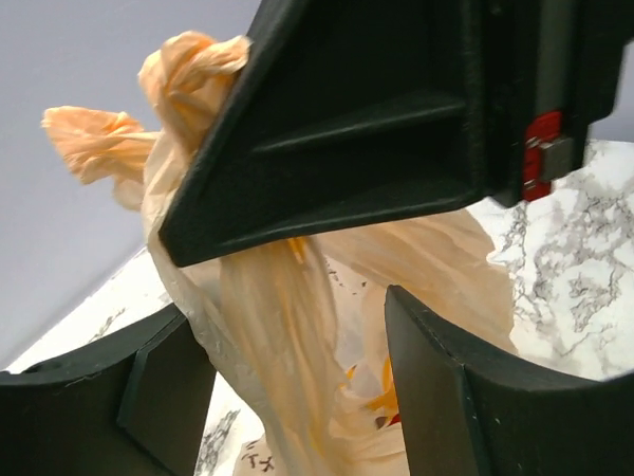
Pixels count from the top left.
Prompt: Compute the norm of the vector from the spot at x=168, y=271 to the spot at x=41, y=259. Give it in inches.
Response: Straight-line distance, the spot at x=168, y=271 to the spot at x=41, y=259: 22.1 in.

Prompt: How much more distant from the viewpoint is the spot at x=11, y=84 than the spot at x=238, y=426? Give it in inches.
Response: Along the optical axis, the spot at x=11, y=84 lies beyond the spot at x=238, y=426 by 3.0 in.

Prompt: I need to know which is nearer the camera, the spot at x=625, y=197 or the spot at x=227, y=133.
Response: Looking at the spot at x=625, y=197 and the spot at x=227, y=133, what sits nearer the lens is the spot at x=227, y=133.

